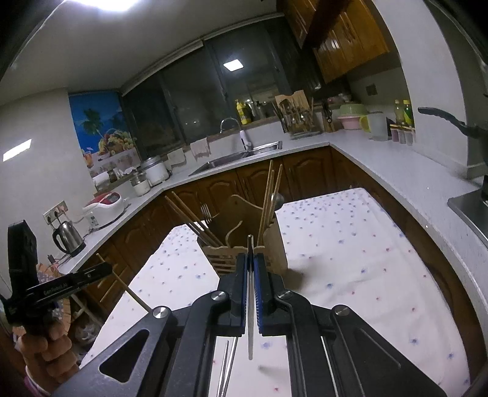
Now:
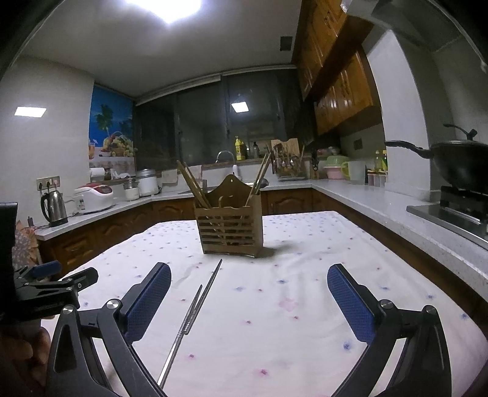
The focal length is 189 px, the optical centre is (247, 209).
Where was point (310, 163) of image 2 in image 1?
[322, 115]
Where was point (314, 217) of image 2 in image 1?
[342, 204]
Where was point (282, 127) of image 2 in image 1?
[283, 78]
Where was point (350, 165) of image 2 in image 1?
[370, 119]
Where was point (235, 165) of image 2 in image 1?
[242, 131]
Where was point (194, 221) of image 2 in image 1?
hidden
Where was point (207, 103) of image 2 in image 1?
[196, 71]
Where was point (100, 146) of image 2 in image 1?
[96, 151]
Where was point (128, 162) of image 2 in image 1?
[131, 154]
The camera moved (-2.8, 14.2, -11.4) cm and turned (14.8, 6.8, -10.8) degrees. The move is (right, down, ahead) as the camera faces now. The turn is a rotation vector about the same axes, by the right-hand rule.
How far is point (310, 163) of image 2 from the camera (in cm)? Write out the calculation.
In image 1: (322, 115)
Lens distortion: too large to triangulate
Depth by eye ≈ 175.4 cm
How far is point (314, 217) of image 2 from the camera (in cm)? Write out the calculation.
In image 1: (342, 204)
Lens distortion: too large to triangulate
Depth by eye ≈ 64.8 cm
